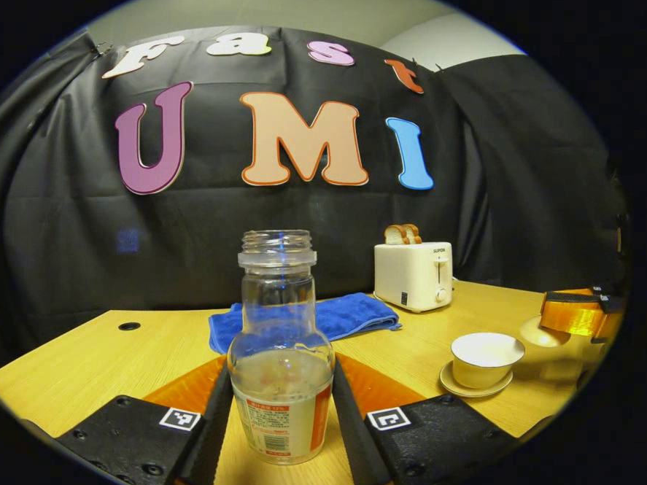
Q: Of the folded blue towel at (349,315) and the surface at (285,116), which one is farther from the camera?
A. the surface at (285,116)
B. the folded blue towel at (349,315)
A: A. the surface at (285,116)
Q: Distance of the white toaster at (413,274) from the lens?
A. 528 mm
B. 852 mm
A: A. 528 mm
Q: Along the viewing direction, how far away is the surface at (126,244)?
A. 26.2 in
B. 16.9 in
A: B. 16.9 in
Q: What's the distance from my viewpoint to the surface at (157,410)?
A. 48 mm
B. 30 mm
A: A. 48 mm
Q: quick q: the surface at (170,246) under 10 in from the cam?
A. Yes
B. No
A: B. No
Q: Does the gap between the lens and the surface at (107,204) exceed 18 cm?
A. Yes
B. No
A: A. Yes
